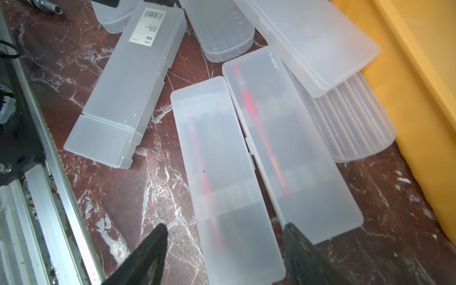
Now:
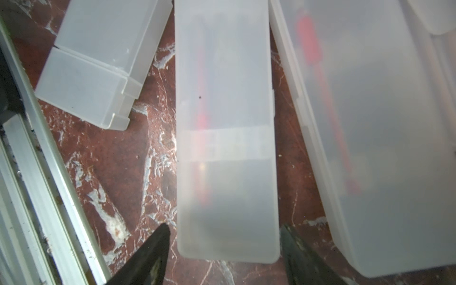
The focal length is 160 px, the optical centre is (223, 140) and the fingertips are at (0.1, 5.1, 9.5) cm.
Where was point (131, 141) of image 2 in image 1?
[134, 176]
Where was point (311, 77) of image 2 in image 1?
[253, 124]
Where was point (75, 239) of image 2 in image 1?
[80, 267]
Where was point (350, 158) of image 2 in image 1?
[282, 172]
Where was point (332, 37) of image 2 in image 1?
[262, 100]
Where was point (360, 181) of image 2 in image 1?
[291, 186]
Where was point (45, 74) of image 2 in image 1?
[73, 133]
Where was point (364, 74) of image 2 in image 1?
[283, 120]
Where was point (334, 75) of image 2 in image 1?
[266, 122]
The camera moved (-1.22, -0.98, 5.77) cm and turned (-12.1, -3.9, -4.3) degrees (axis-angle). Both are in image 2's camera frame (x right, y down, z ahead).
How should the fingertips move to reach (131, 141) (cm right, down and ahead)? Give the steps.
Match in image 1: (134, 176)
Lens distortion: small
With the camera's turn undone = (134, 176) rotated by (12.1, 3.9, 4.3) degrees = (148, 135)
Disparity in x = 148 - 131 = 17 px
Pixels from centre = 148 - 223 = -75 px
Depth = (focal length * move right - pixels from centre * move ahead) / disparity = (160 * (-1.22) - (-75) * 5.77) / 17 = (-195.2 - (-432.75)) / 17 = 237.55 / 17 = 14.0 cm
Right of the camera = (x - centre x) * depth / focal length = (131 - 223) * 14.0 / 160 = -8.1 cm
Down from the camera = (y - centre y) * depth / focal length = (141 - 140) * 14.0 / 160 = 0.1 cm
From the fingertips = (right, down, depth) - fingertips = (-8.1, 0.1, 14.0) - (0.1, 5.1, 9.5) = (-8.2, -5.0, 4.5) cm
Is that point where the fingertips would close? no
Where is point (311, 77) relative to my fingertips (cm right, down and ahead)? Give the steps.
Match in image 1: (253, 124)
Lens distortion: small
With the camera's turn undone = (253, 124) rotated by (12.1, 3.9, 4.3) degrees = (269, 91)
Disparity in x = 269 - 311 = -42 px
Pixels from centre = 269 - 223 = 46 px
Depth = (focal length * move right - pixels from centre * move ahead) / disparity = (160 * (-1.22) - 46 * 5.77) / (-42) = (-195.2 - 265.42) / (-42) = -460.62 / (-42) = 11.0 cm
Right of the camera ≈ 6.0 cm
Down from the camera ≈ -4.1 cm
From the fingertips = (right, down, depth) - fingertips = (6.0, -4.1, 11.0) - (0.1, 5.1, 9.5) = (5.9, -9.2, 1.5) cm
Is that point where the fingertips would close? no
